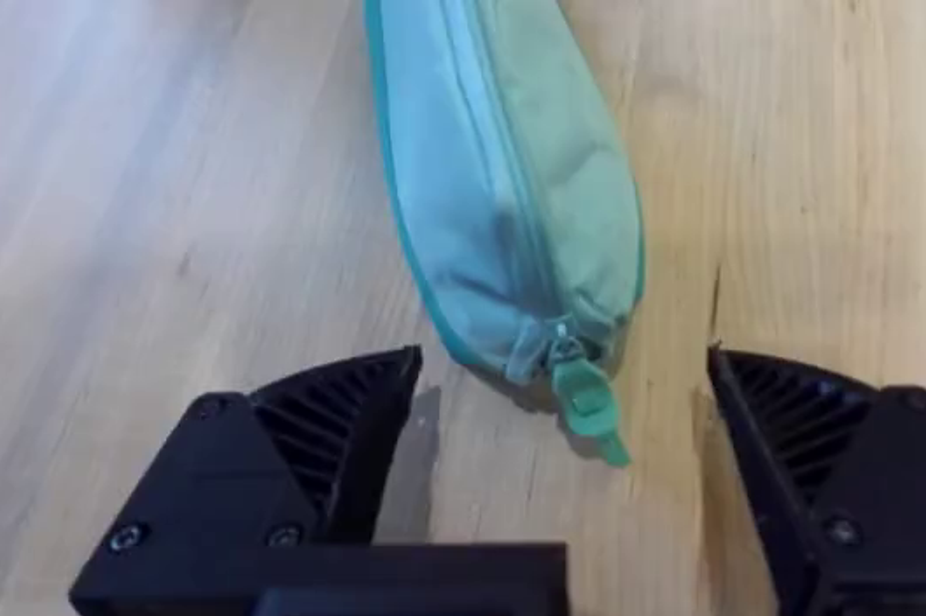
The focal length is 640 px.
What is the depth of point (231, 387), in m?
0.238
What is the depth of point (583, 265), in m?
0.189
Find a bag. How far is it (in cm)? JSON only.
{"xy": [506, 163], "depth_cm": 17.4}
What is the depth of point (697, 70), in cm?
29.5
